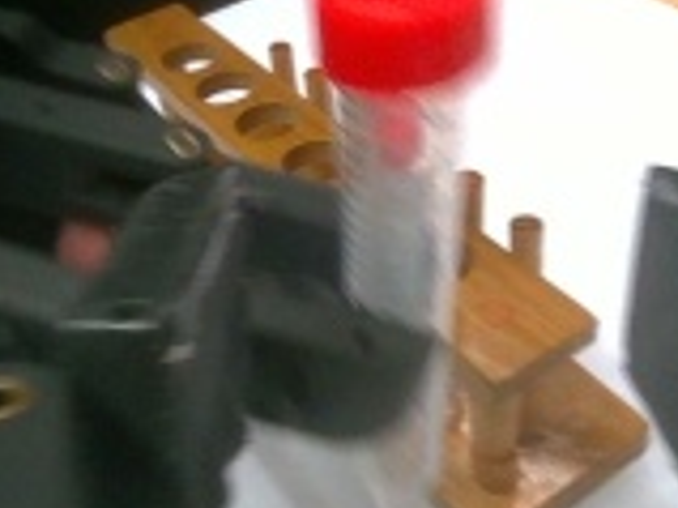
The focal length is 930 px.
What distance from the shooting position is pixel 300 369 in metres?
0.133

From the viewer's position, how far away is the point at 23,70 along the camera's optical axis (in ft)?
0.551

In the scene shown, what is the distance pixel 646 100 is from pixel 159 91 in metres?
0.236

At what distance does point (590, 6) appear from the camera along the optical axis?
0.511 meters

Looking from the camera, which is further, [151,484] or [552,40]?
[552,40]

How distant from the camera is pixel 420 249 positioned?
5.16 inches

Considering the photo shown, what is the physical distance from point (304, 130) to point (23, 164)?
0.157 meters

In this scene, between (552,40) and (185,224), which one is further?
(552,40)

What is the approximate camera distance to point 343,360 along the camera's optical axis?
0.430 feet

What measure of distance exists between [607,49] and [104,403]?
45.2cm

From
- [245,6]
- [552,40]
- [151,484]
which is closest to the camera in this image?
[151,484]

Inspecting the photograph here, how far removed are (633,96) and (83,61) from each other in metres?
0.338

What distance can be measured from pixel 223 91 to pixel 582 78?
0.668ft

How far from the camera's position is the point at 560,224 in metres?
0.386

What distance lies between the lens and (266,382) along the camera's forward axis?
13.6cm

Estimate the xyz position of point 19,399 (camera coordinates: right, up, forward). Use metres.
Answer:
(-0.023, -0.010, 0.067)

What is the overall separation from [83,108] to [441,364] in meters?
0.076

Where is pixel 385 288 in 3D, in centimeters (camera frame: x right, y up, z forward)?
(0.7, -0.5, 13.5)

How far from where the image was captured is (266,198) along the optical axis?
14.9 cm

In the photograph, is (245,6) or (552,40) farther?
(245,6)

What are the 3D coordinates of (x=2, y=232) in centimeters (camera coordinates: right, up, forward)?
(-6.3, 0.4, 17.5)

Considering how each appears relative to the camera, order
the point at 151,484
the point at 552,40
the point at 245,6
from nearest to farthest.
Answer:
the point at 151,484, the point at 552,40, the point at 245,6

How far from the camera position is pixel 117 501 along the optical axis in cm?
7.5
